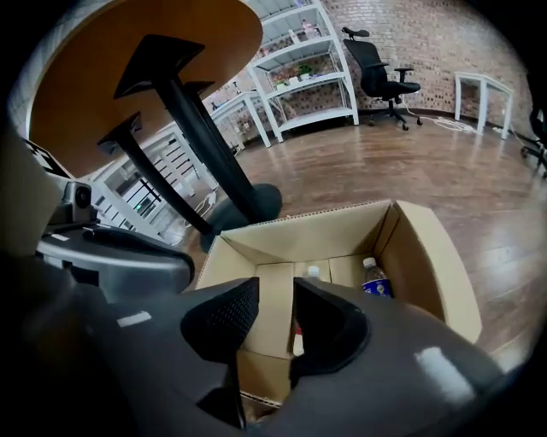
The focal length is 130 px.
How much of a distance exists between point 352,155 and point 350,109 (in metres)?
0.963

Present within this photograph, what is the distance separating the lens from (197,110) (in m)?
0.281

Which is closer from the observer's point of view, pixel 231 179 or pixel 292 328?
pixel 292 328

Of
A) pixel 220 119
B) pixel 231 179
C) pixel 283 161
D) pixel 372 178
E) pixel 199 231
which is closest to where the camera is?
pixel 231 179

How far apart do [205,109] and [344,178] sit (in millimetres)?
843

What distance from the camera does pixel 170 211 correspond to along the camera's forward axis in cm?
158.4

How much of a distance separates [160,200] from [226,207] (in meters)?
2.334

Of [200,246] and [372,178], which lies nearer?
[372,178]

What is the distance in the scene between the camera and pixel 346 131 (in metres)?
1.114

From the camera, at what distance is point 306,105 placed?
1.614m

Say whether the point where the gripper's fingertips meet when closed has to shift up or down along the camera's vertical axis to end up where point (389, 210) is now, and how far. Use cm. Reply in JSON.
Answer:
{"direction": "up", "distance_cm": 6.5}

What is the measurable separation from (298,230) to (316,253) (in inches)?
4.75

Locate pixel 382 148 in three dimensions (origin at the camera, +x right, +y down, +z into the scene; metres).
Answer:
(0.742, -0.470, 0.682)

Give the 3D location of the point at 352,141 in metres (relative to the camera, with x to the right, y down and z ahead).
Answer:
(0.648, -0.634, 0.900)

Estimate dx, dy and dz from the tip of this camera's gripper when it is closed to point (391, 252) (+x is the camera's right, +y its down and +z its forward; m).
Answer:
(0.259, 0.025, 0.114)

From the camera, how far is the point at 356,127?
1107 millimetres

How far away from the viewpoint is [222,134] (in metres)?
2.358

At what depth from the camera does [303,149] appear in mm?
1097

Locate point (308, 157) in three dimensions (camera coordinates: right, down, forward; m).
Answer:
(0.259, -0.466, 0.949)

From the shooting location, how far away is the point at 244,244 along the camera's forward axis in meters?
0.352

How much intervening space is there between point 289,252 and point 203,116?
771mm

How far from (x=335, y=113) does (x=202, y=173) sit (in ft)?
5.374

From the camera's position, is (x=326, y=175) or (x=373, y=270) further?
(x=326, y=175)

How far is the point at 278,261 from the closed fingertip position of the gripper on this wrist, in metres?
0.323

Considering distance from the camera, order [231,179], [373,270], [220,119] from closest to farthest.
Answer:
[373,270], [231,179], [220,119]

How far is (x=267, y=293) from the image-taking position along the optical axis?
373mm

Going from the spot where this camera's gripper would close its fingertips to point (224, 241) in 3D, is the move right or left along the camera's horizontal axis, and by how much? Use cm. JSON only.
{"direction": "left", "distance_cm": 13.2}
